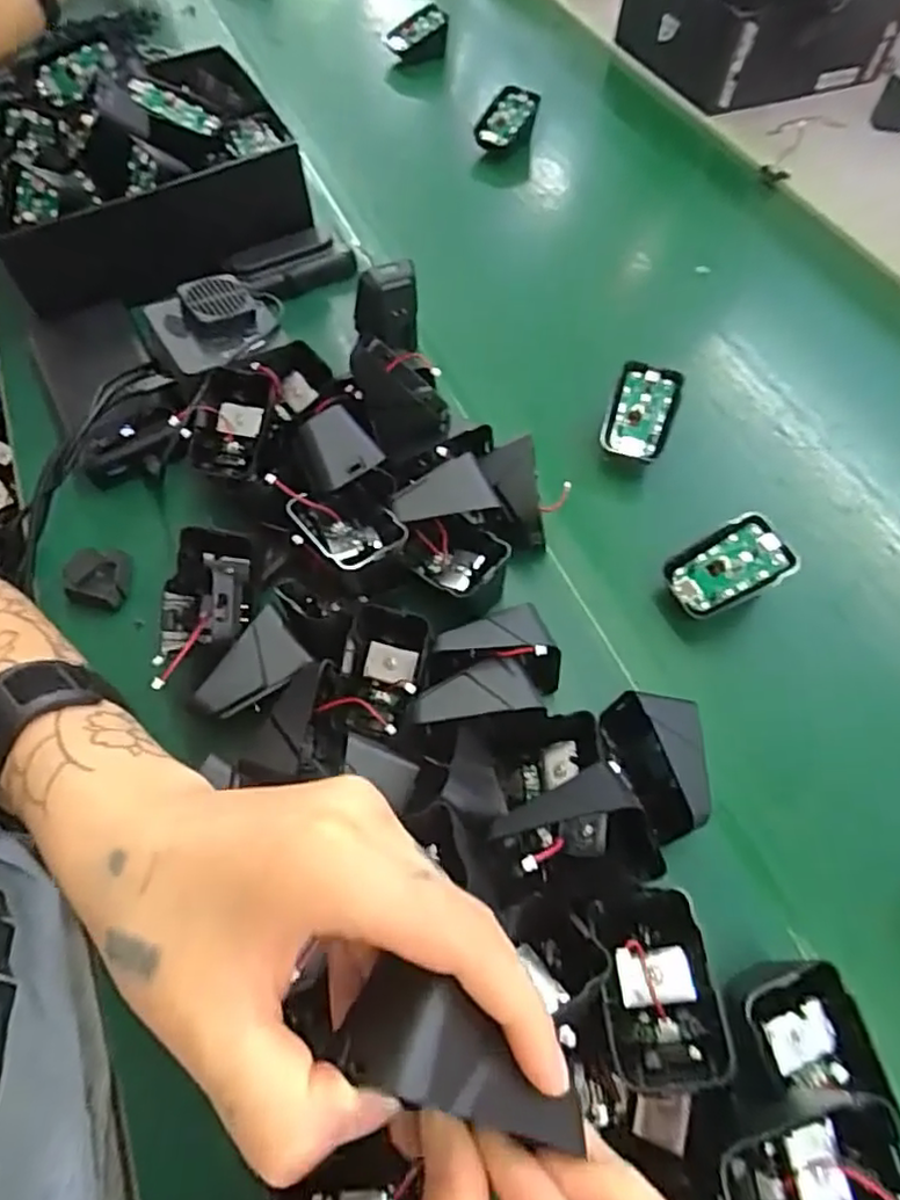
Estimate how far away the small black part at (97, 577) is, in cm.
42.6
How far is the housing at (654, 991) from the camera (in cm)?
28.2
